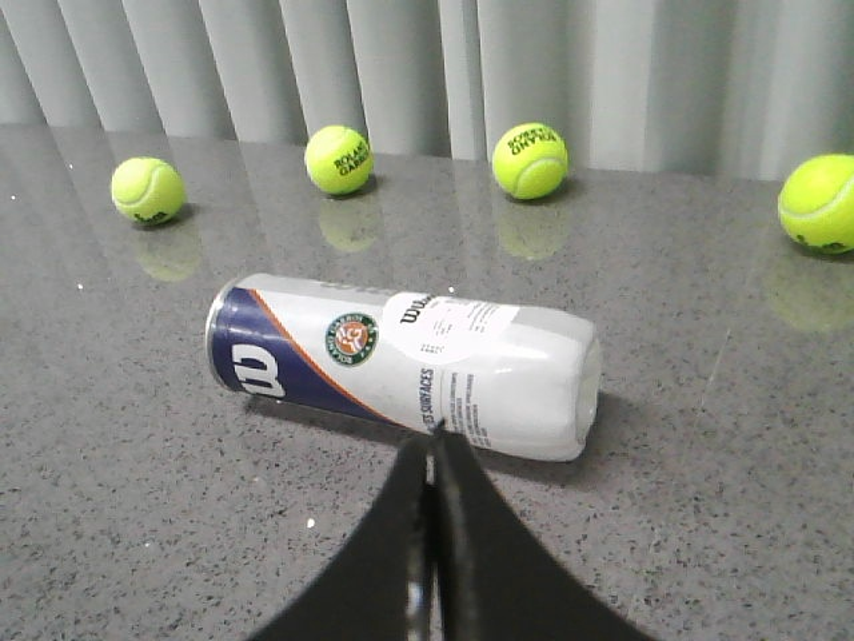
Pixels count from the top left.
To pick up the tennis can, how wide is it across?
0.069 metres
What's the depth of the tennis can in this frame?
0.301 metres
